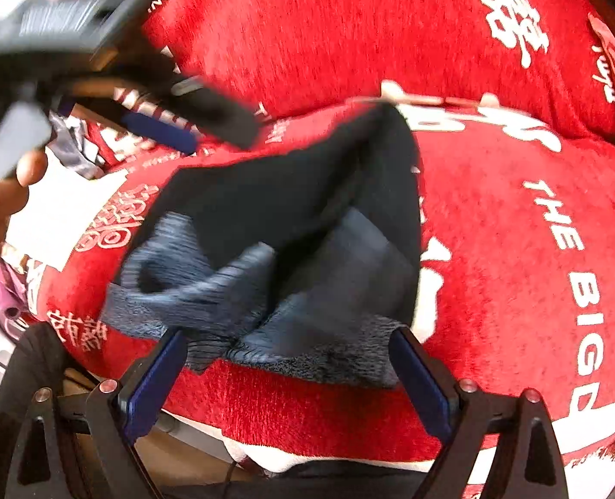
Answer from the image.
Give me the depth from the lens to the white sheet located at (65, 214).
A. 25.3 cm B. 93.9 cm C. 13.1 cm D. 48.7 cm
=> D
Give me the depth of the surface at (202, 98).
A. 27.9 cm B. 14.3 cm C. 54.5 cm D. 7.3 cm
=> D
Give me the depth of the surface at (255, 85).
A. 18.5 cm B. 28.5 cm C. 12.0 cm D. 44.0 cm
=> D
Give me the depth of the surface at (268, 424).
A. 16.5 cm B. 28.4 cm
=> A
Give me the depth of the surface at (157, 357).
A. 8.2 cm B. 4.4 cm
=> A
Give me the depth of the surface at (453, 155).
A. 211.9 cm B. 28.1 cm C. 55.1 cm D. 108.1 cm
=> B
